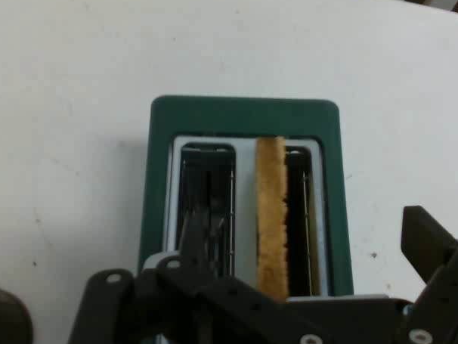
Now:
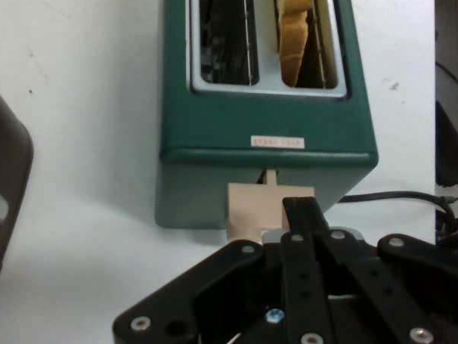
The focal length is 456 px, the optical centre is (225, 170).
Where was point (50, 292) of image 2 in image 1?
out of view
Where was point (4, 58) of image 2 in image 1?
[11, 226]
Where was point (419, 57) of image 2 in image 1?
[452, 203]
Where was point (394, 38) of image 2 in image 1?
[422, 180]
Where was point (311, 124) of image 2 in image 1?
out of view
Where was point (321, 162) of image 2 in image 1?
out of view
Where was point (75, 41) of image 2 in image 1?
[82, 202]
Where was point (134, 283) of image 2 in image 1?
out of view
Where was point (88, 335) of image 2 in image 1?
out of view
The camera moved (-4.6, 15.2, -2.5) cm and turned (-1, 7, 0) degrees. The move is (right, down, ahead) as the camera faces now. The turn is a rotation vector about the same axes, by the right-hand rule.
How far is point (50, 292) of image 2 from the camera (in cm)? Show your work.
In image 1: out of view, so can't triangulate
Estimated depth: about 36.4 cm
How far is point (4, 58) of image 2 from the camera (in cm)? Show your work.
In image 1: (11, 226)
Lens distortion: small
Without the rotation = (11, 226) rotated by (1, -7, 0) degrees = (-61, 222)
Disparity in y = 222 - 58 = 164 px
Pixels from centre = 222 - 170 = 52 px
Depth = (focal length * move down - pixels from centre * move ahead) / disparity = (456 * 15.2 - 52 * (-2.5)) / 164 = (6931.2 - (-130)) / 164 = 7061.2 / 164 = 43.1 cm
